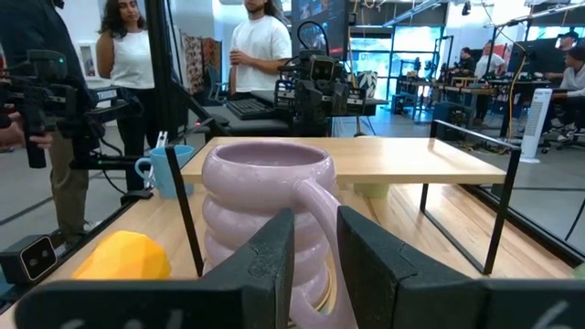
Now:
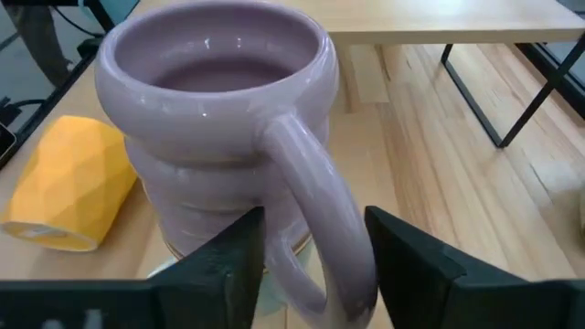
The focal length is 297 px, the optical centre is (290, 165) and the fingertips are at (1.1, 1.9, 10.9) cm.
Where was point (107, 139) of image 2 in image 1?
[148, 249]
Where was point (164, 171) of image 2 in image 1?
[230, 220]
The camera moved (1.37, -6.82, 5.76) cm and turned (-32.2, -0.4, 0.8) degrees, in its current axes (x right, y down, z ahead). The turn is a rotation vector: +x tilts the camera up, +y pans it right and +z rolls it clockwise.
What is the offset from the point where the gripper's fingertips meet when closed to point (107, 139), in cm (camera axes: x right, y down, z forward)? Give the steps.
Same point in image 1: (148, 249)
Lens distortion: small
Corrected for the turn = (148, 249) rotated by (32.2, 0.4, -0.8) degrees = (150, 80)
Shift in y = 80 − 139 = -59 px
Pixels from centre = 80 − 165 = -85 px
Depth = (focal length × move down − pixels from centre × move ahead) ÷ shift = (297 × (-6.82) − (-85) × 5.76) ÷ (-59) = (-2025.54 − (-489.6)) ÷ (-59) = -1535.94 ÷ (-59) = 26.0 cm
Right of the camera = (x − centre x) × depth ÷ focal length = (107 − 290) × 26.0 ÷ 297 = -16.0 cm
Down from the camera = (y − centre y) × depth ÷ focal length = (139 − 165) × 26.0 ÷ 297 = -2.3 cm
Offset = (right, down, depth) − fingertips = (-16.0, -2.3, 26.0) − (1.1, 1.9, 10.9) = (-17.1, -4.2, 15.1) cm
Between the fingers? no
